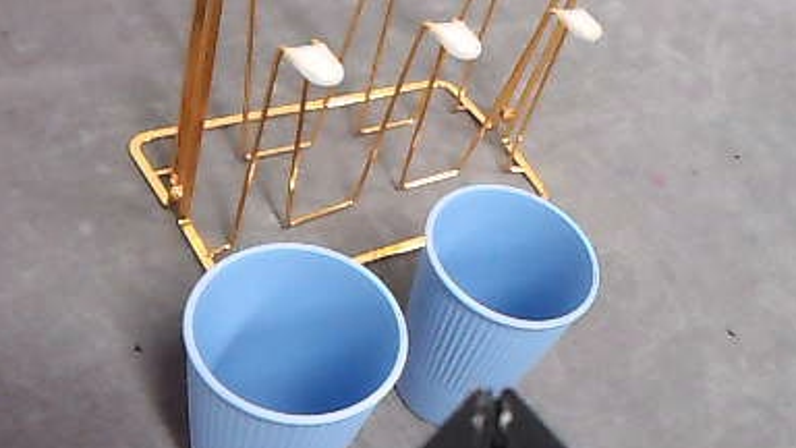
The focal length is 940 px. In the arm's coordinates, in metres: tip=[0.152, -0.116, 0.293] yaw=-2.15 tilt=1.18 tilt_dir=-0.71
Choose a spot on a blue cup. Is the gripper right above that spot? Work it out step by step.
Blue cup: at (295, 334)
Spot straight below the gripper: below the picture
Error right in the picture ≈ -0.020 m
Error up in the picture ≈ 0.186 m
Picture right, in the arm's axes = (cos(yaw), sin(yaw)) = (cos(-2.15), sin(-2.15)) = (-0.547, -0.837)
Picture up, in the arm's axes = (-sin(yaw), cos(yaw)) = (0.837, -0.547)
Move = error right * picture right + error up * picture up = -0.020 * (-0.547, -0.837) + 0.186 * (0.837, -0.547) = (0.167, -0.085) m
Target = tip + move = (0.152, -0.116) + (0.167, -0.085) = (0.319, -0.201) m
Distance to move = sqrt(0.167^2 + (-0.085)^2) = 0.187 m
Lined up (within 0.02 m)? 0.187 >= 0.02, so no
